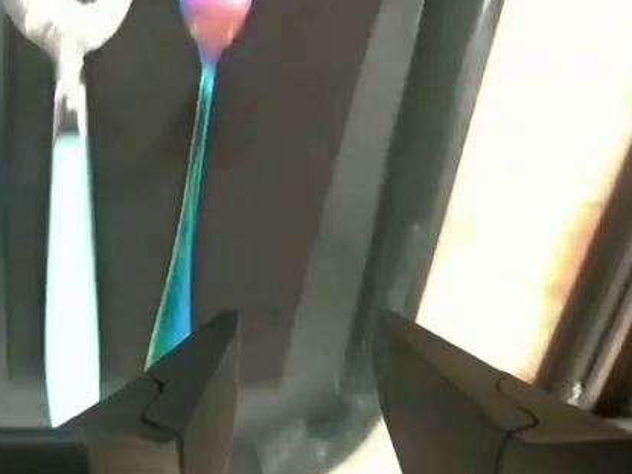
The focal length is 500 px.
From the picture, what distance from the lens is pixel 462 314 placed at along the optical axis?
0.838 ft

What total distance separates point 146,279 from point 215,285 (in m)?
0.028

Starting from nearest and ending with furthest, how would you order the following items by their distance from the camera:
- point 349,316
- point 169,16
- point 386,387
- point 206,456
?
point 206,456 < point 386,387 < point 169,16 < point 349,316

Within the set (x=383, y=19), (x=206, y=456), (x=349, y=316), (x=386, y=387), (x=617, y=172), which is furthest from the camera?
(x=617, y=172)

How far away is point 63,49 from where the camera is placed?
15.3cm

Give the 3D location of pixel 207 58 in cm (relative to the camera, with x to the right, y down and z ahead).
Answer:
(-3.8, -6.3, 17.1)

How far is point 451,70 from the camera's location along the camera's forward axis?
0.194 m

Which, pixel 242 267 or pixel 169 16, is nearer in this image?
pixel 169 16

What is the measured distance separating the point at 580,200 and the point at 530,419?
221 millimetres

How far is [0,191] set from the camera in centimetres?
16.0

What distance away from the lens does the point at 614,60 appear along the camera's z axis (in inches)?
9.19

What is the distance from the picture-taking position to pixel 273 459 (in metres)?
0.222

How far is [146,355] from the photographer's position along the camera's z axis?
0.199m

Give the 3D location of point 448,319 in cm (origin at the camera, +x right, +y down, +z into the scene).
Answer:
(6.5, 4.1, 25.3)

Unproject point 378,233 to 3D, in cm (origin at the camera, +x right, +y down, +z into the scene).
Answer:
(2.6, -0.1, 21.6)

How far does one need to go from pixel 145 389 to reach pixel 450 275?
0.197 metres

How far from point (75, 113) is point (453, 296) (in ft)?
0.611

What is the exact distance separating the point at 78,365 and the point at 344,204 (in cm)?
12.7

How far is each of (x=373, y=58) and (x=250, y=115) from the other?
0.053 m

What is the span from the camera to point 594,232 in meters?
0.266

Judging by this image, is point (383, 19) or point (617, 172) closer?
point (383, 19)

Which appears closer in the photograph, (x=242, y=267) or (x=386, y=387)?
(x=386, y=387)

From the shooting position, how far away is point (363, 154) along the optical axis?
0.671 ft
